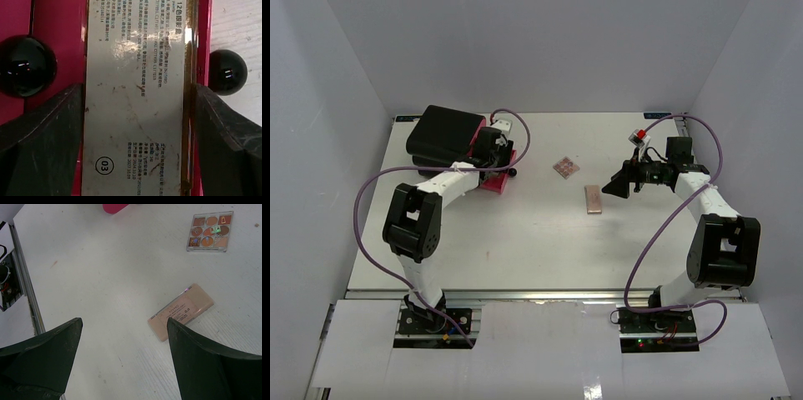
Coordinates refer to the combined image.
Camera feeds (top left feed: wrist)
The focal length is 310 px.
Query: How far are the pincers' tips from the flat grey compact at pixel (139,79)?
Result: Something like 1.2 cm.
